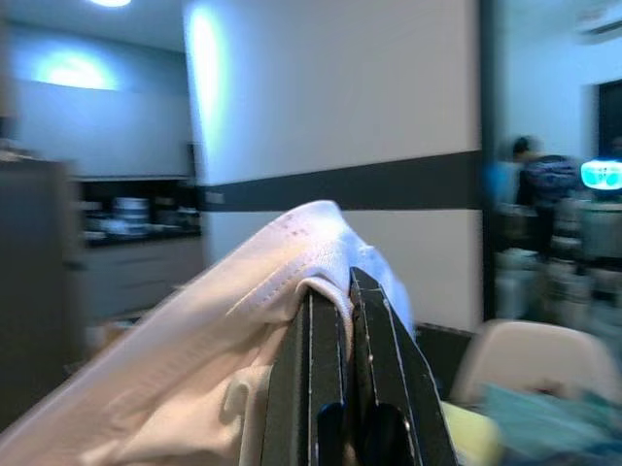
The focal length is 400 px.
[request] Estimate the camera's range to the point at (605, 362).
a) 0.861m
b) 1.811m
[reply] a) 0.861m
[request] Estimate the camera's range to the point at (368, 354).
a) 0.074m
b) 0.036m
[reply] a) 0.074m
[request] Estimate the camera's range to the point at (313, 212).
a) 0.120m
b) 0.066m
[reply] a) 0.120m
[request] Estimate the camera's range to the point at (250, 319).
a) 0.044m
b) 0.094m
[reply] b) 0.094m
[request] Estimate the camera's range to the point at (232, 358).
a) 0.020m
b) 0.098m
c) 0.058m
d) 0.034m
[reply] b) 0.098m
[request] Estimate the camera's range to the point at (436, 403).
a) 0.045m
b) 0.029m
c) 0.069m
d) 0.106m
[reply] c) 0.069m
